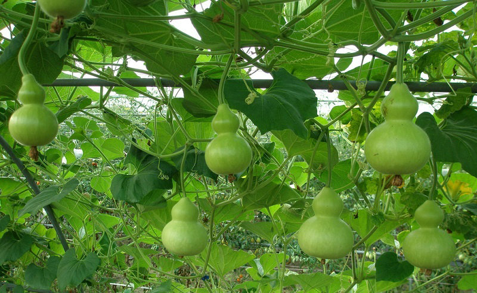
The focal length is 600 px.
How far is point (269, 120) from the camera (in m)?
1.135
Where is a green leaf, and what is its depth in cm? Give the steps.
Pixel: (275, 103)
Endpoints: (225, 94), (315, 111)
Size in pixels = √((315 − 225)² + (111 − 94)²) = 92 px
Actual size ≈ 18.1 cm
Depth = focal length × actual size / size in pixels = 600 × 18.1 / 92 = 118.0 cm
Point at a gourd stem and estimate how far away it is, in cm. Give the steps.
Pixel: (28, 41)
Endpoints: (21, 73), (37, 3)
Size in pixels = √((37 − 21)² + (73 − 3)²) = 72 px
Actual size ≈ 11.1 cm
Depth = focal length × actual size / size in pixels = 600 × 11.1 / 72 = 92.5 cm
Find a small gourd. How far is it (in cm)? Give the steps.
Pixel: (397, 136)
Endpoints: (395, 174), (401, 83)
Size in pixels = √((401 − 395)² + (174 − 83)²) = 91 px
Actual size ≈ 14.3 cm
Depth = focal length × actual size / size in pixels = 600 × 14.3 / 91 = 94.3 cm
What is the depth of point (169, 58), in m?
1.367
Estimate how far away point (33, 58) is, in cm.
128.5
